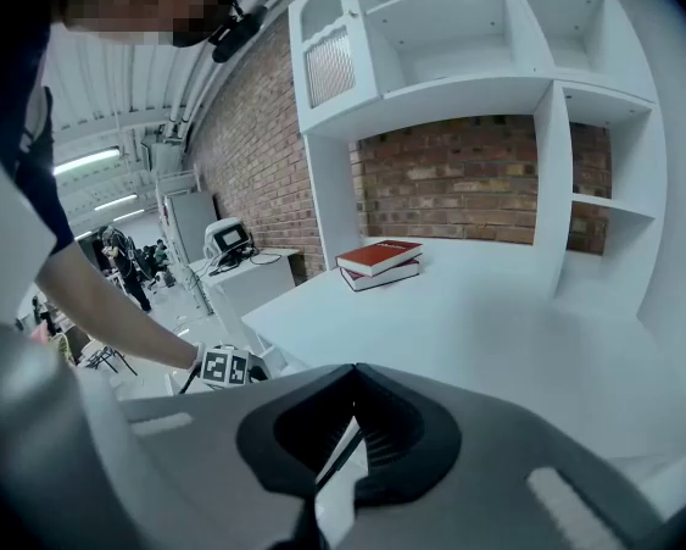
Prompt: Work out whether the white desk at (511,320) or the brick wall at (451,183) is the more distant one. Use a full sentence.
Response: Of the pair the white desk at (511,320) and the brick wall at (451,183), the one farther out is the brick wall.

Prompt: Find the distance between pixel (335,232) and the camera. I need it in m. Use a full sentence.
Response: The estimated depth of pixel (335,232) from the camera is 0.702 m.

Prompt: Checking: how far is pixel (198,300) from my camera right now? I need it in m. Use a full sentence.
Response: The range from the camera to pixel (198,300) is 2.121 m.

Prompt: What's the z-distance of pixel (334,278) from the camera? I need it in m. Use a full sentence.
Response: From the viewpoint of this photo, pixel (334,278) is 0.628 m away.

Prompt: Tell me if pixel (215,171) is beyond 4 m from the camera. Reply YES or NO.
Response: NO

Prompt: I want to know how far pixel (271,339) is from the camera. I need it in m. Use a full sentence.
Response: The distance from the camera to pixel (271,339) is 0.389 m.

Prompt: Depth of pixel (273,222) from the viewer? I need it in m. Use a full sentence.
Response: Measured from the camera, pixel (273,222) is 1.349 m away.

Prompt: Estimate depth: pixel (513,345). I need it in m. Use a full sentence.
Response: The camera sees pixel (513,345) at a depth of 0.233 m.

